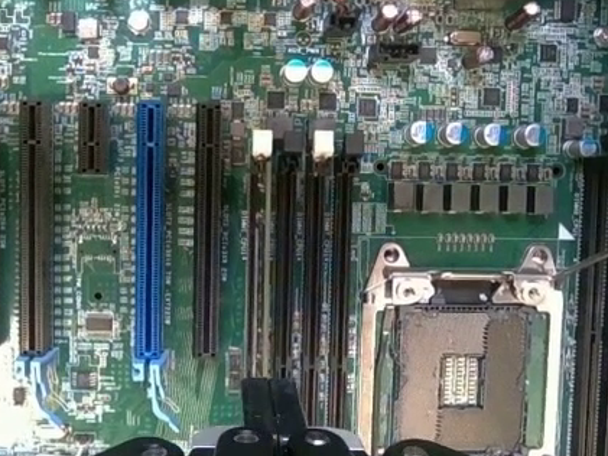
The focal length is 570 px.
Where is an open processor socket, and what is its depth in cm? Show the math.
Position in the image: (464, 367)
Edges: (360, 363), (561, 365)
Size in pixels = √((561 − 360)² + (365 − 363)²) = 201 px
Real size ≈ 7.7 cm
Depth = focal length × real size ÷ size in pixels = 570 × 7.7 ÷ 201 = 21.8 cm
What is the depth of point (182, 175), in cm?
20.7
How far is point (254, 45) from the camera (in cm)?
20.5
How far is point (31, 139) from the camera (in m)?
0.199
